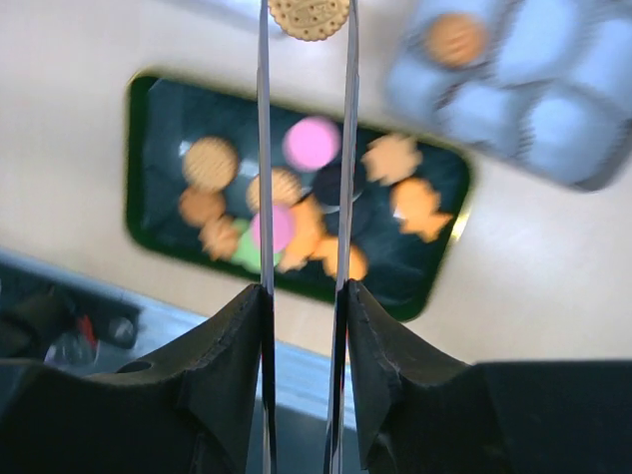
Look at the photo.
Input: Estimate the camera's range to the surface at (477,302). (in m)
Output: 0.392
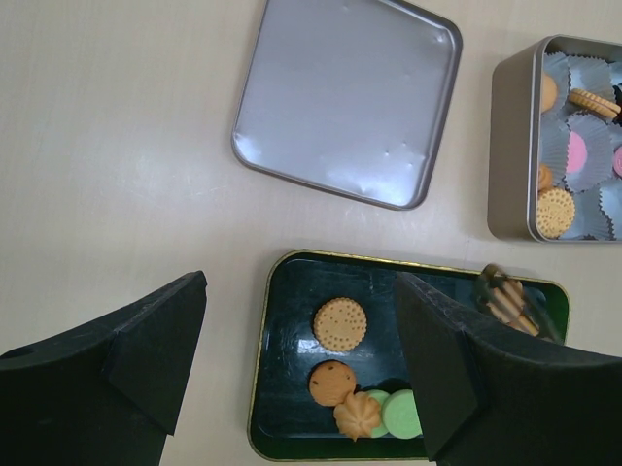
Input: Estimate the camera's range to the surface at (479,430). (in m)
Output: 0.077
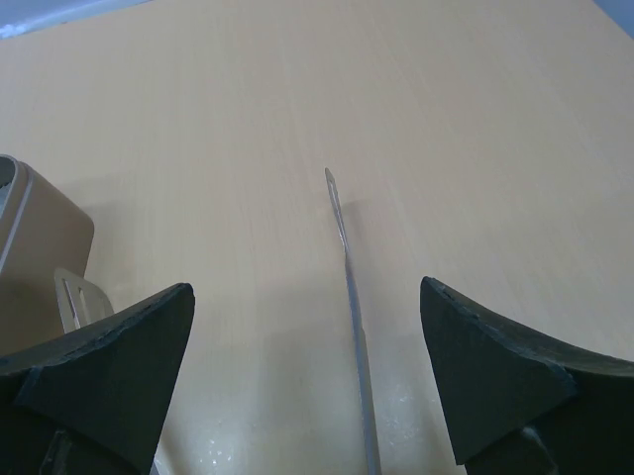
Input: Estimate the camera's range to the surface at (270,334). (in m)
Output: 0.194
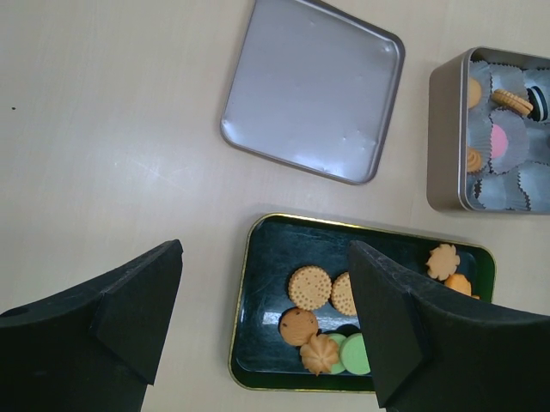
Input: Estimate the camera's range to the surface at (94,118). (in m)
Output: 0.322
